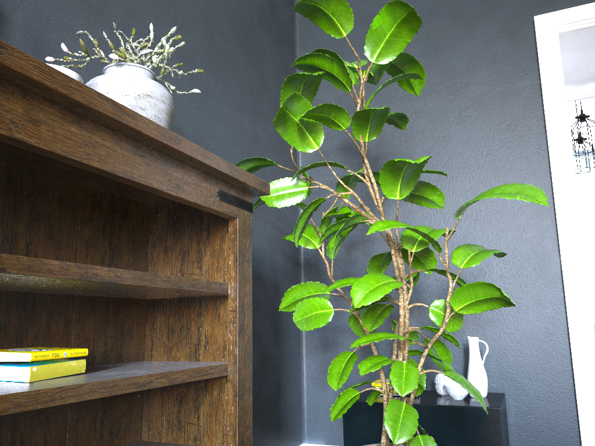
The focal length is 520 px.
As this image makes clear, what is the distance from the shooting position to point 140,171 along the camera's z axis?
1158 millimetres

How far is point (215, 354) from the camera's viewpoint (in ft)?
5.14

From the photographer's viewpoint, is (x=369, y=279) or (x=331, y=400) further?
(x=331, y=400)

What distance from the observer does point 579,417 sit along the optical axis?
2316mm

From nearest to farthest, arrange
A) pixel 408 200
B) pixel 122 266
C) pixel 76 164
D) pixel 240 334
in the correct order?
pixel 76 164
pixel 240 334
pixel 122 266
pixel 408 200

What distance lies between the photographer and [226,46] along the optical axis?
2.44 m

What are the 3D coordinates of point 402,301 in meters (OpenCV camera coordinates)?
(0.34, 0.23, 1.66)

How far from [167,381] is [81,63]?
39.9 inches

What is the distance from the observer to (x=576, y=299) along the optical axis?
7.85 ft

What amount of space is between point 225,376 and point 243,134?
4.38ft

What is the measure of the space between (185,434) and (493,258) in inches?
69.1

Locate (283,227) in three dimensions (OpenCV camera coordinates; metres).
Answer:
(-0.08, -0.02, 2.86)

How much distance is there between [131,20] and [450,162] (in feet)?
5.71

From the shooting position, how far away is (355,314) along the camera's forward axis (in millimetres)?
1830

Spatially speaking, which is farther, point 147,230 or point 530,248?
point 530,248

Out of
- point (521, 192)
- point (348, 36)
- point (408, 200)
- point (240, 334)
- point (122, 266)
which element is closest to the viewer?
point (521, 192)

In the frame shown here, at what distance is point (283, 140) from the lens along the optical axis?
9.71 ft

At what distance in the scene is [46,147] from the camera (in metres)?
0.93

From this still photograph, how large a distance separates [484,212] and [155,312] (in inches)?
69.5

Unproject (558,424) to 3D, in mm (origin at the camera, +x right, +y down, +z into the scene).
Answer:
(1202, 893, 2376)

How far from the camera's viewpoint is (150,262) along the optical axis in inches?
67.8

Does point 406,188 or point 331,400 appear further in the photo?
point 331,400

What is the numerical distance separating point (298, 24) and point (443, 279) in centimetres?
185
